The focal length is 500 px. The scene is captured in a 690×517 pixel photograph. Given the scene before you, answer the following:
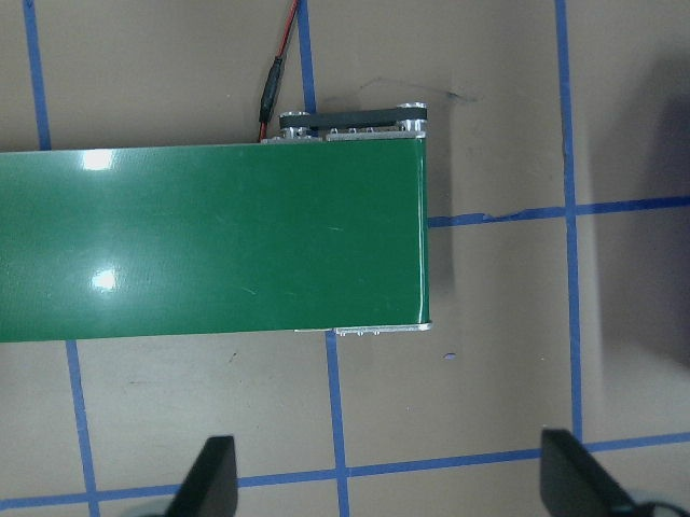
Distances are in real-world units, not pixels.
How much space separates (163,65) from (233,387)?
11.99 inches

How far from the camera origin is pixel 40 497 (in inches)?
19.01

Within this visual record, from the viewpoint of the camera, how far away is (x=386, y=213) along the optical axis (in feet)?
1.31

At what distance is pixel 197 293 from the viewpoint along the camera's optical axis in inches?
15.80

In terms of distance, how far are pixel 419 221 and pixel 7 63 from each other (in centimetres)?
39.2

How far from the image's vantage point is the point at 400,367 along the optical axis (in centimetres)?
48.4

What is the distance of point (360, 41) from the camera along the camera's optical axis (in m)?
0.45

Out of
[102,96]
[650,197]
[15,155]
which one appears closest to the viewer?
[15,155]

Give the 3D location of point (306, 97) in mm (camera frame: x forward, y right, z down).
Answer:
(453, -41, -144)

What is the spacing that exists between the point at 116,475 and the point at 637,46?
643mm

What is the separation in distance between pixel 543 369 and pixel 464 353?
82 mm

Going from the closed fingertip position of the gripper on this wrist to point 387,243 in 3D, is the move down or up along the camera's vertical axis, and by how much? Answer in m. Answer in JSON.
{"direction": "up", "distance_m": 0.069}

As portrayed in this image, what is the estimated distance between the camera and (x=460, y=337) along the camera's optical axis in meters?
0.48

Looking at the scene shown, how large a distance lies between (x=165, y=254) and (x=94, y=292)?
2.56 inches

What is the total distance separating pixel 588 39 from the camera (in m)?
0.46

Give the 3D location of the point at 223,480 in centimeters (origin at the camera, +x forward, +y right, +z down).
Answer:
(13.1, -3.4, 6.0)

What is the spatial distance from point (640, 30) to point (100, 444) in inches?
25.38

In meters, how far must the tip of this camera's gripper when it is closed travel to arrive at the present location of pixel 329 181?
0.27

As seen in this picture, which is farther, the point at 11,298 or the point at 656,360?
the point at 656,360

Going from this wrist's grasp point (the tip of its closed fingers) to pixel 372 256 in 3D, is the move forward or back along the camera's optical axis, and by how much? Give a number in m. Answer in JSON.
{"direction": "forward", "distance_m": 0.244}

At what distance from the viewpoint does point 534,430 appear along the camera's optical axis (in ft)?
1.63

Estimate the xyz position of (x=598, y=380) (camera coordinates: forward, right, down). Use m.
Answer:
(0.494, 0.246, 0.125)

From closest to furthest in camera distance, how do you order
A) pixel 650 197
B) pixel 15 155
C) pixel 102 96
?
pixel 15 155 → pixel 102 96 → pixel 650 197

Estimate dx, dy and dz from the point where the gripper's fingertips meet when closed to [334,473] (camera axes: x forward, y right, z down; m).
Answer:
(0.333, -0.027, 0.156)

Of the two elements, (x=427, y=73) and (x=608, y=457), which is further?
(x=608, y=457)

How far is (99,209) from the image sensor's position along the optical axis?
15.43 inches
